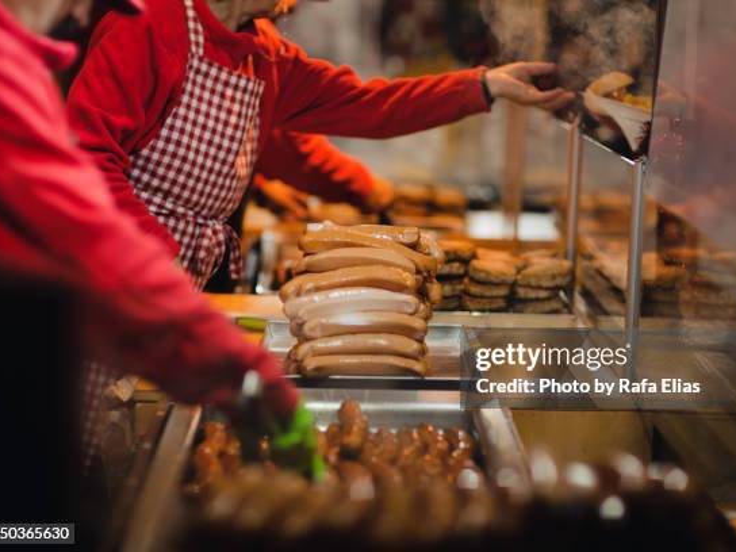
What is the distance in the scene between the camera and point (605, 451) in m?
2.85

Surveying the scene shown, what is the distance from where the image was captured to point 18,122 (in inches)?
63.0

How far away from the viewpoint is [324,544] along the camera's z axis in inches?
61.7

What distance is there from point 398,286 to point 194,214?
3.00 feet

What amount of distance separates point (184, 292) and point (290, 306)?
1.13 meters

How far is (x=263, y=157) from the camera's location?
4.89 metres

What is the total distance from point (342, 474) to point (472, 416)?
1.39 feet

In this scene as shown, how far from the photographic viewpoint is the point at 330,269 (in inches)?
115

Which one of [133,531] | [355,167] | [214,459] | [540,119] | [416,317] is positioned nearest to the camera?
[133,531]

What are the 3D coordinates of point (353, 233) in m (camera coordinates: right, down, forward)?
(-0.04, -0.12, 3.01)

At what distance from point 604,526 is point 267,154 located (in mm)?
3472

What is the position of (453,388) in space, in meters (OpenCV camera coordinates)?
(0.22, 0.29, 2.73)

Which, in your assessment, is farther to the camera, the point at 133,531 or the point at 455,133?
the point at 455,133

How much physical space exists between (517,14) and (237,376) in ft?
8.60

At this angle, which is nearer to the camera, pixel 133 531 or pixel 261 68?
pixel 133 531

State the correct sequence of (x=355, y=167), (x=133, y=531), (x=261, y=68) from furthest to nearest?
1. (x=355, y=167)
2. (x=261, y=68)
3. (x=133, y=531)

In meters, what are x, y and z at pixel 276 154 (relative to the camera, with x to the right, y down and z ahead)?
(-0.42, -0.55, 4.89)

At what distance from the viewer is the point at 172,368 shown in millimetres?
1732

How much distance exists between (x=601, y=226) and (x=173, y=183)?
2.34 m

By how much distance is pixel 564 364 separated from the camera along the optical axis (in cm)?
288

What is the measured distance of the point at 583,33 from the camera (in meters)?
3.20

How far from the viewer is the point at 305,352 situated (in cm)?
273
